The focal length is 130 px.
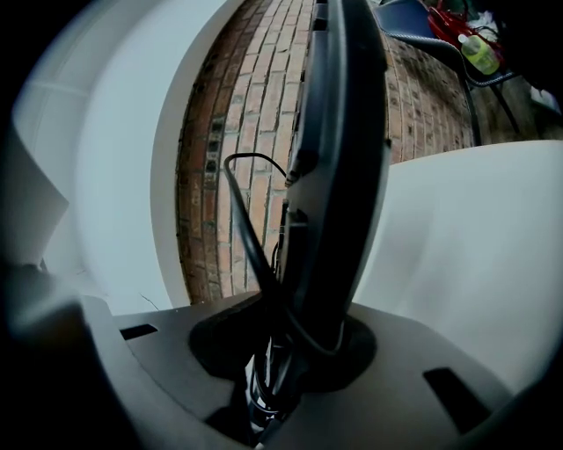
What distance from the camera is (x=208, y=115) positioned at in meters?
0.473

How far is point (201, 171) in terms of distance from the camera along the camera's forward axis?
1.777 ft

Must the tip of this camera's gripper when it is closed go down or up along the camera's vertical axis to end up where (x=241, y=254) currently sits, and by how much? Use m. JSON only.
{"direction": "down", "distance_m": 0.083}

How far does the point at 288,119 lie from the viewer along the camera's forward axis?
0.450 meters

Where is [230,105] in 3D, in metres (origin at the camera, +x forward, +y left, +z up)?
(0.453, 0.236, 0.539)

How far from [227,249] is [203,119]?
25.13 inches

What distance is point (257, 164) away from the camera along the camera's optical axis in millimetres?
508

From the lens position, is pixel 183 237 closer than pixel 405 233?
No

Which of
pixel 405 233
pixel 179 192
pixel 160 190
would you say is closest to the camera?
pixel 405 233

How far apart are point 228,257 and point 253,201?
311 mm

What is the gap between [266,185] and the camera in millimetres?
523

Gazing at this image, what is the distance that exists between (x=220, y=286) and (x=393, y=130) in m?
1.144

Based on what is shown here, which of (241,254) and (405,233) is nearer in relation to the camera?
(405,233)

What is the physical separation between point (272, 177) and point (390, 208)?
1.513ft

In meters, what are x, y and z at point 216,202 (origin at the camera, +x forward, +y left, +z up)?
(0.568, 0.301, 0.105)

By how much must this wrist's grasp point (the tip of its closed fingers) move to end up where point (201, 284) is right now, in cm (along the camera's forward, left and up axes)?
(59.8, 49.4, -30.6)

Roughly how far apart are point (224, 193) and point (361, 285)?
730 millimetres

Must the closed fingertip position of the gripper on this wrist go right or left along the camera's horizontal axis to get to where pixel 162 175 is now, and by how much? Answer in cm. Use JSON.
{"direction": "left", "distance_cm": 51.0}

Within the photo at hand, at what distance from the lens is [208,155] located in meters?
0.520

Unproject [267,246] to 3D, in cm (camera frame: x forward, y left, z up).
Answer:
(58.3, 6.7, -9.2)

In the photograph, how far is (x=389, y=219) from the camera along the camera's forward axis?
41.0cm

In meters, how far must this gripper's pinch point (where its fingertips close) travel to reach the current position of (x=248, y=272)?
0.573

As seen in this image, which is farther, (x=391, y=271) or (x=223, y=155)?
(x=223, y=155)

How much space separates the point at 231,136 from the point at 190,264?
721 millimetres

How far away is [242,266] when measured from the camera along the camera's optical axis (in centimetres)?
62.5

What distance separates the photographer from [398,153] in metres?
0.408

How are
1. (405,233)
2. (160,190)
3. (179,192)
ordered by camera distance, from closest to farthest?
(405,233) → (160,190) → (179,192)
